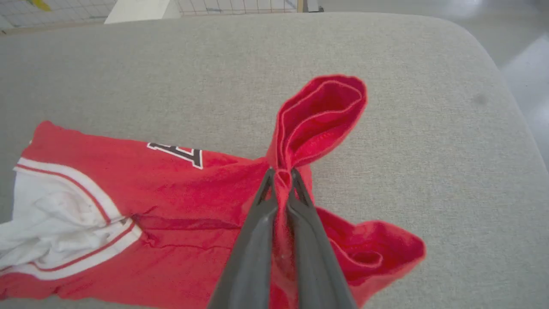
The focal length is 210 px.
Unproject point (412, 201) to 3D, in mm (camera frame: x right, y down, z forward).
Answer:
(136, 47, 210)

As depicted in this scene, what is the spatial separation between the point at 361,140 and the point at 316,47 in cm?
15.7

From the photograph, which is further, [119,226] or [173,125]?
[173,125]

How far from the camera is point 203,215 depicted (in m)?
0.193

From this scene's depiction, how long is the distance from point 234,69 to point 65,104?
231mm

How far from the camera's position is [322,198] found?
8.28 inches

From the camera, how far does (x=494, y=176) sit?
22.0 cm

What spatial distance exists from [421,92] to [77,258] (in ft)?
1.356

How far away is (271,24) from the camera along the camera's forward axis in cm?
33.3

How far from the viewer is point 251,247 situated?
0.207 feet

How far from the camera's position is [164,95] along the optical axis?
27.0cm

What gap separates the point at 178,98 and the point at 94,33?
0.797 feet

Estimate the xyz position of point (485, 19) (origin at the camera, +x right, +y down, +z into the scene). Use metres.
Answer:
(0.893, -0.574, 0.854)

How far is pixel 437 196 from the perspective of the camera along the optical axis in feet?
0.695

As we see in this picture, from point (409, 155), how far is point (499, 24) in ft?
3.752

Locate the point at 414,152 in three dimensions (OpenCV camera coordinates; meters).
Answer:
(0.152, -0.001, 0.230)

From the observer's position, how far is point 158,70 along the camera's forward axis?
0.291m

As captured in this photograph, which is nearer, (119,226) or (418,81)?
(119,226)

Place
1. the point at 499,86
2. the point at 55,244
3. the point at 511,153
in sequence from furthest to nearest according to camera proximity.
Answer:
the point at 499,86, the point at 511,153, the point at 55,244

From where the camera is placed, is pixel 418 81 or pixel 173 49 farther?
pixel 173 49

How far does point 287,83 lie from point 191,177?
0.163 m

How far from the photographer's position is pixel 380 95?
0.857 ft

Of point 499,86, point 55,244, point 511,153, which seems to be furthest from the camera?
point 499,86
